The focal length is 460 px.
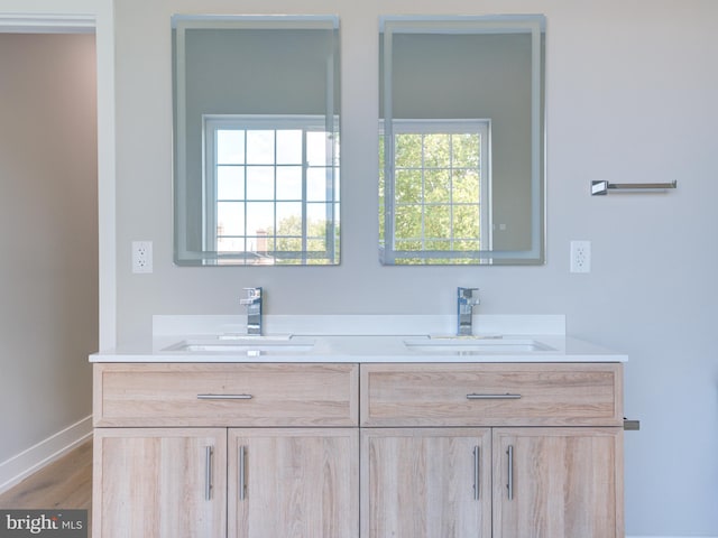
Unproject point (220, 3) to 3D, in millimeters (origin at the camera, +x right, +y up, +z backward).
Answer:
(-527, 1010, -1753)

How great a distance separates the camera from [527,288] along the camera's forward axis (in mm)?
1767

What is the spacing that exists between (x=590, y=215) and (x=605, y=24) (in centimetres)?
73

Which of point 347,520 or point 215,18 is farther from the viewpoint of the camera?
point 215,18

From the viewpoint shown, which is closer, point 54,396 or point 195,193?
point 195,193

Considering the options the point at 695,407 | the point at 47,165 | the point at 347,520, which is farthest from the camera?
the point at 47,165

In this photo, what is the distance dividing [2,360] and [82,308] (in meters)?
0.61

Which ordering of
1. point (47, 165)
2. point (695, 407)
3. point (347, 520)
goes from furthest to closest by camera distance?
1. point (47, 165)
2. point (695, 407)
3. point (347, 520)

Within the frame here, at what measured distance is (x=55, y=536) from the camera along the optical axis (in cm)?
167

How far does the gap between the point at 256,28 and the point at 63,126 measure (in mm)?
1505

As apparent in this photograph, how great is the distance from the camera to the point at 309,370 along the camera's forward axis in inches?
51.9

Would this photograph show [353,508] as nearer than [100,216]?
Yes

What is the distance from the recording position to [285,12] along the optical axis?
175 centimetres

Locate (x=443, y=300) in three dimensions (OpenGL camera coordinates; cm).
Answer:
(32, -12, -176)

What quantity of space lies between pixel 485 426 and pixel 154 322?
1.24m

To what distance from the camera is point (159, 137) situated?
5.75 feet

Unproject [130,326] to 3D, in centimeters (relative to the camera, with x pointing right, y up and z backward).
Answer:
(-87, -22, -176)

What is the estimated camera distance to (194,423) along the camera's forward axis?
4.29ft

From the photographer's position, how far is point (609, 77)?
176 cm

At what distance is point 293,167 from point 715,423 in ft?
6.14

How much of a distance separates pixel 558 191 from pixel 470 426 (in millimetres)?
980

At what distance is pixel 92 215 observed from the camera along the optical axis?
2.86m

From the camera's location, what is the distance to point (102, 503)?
1298mm
